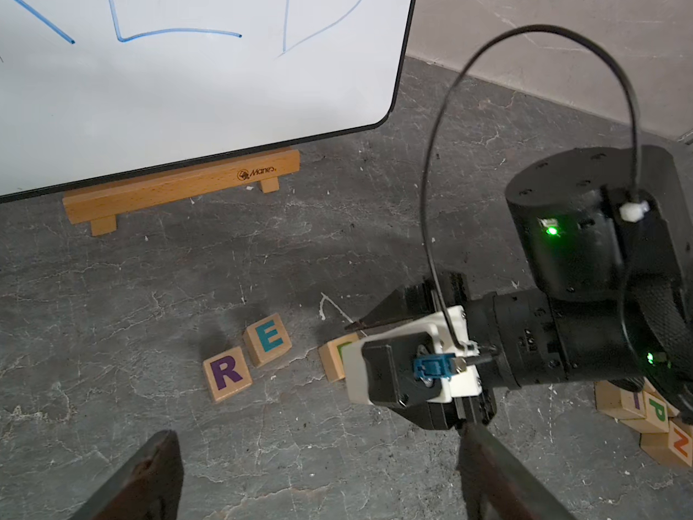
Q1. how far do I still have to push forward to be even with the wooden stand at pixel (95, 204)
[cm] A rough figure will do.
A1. 19 cm.

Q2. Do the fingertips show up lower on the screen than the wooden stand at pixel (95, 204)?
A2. Yes.

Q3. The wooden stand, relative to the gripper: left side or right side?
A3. Left.

